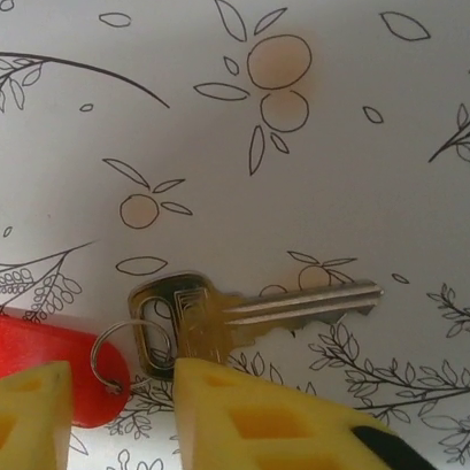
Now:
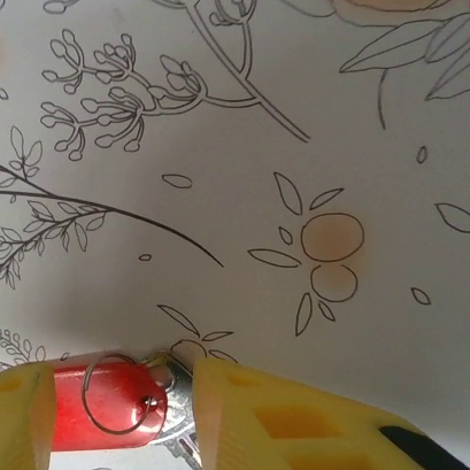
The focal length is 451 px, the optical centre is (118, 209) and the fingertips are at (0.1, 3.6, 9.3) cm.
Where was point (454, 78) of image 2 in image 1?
out of view
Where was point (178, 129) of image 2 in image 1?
out of view
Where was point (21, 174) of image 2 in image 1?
out of view
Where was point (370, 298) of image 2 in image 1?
[322, 123]
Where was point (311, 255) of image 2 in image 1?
[260, 84]
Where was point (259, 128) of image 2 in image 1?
out of view
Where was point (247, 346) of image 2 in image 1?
[201, 194]
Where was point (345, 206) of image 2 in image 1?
[289, 26]
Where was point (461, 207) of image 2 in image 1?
[406, 14]
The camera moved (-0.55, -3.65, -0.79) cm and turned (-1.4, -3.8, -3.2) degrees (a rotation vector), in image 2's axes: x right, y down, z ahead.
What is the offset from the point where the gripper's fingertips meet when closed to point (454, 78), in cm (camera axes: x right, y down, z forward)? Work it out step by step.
Same point in image 1: out of view, so can't triangulate
Depth by eye ≈ 8.8 cm
Right of the camera = (x - centre x) · depth / focal length = (454 - 118) · 8.8 / 451 = 6.6 cm
Down from the camera = (y - centre y) · depth / focal length = (78 - 209) · 8.8 / 451 = -2.6 cm
From the fingertips = (right, down, depth) - fingertips = (6.6, -2.6, 8.8) - (0.1, 3.6, 9.3) = (6.5, -6.2, -0.5) cm
If I closed now, would that point be between the fingertips? no
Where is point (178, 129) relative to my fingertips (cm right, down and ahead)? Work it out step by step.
Same point in image 1: out of view, so can't triangulate
Depth by eye ≈ 10.2 cm
Right of the camera = (x - centre x) · depth / focal length = (178 - 118) · 10.2 / 451 = 1.4 cm
Down from the camera = (y - centre y) · depth / focal length = (129 - 209) · 10.2 / 451 = -1.8 cm
From the fingertips = (right, down, depth) - fingertips = (1.4, -1.8, 10.2) - (0.1, 3.6, 9.3) = (1.3, -5.4, 0.9) cm
If I closed now, would that point be between the fingertips? no
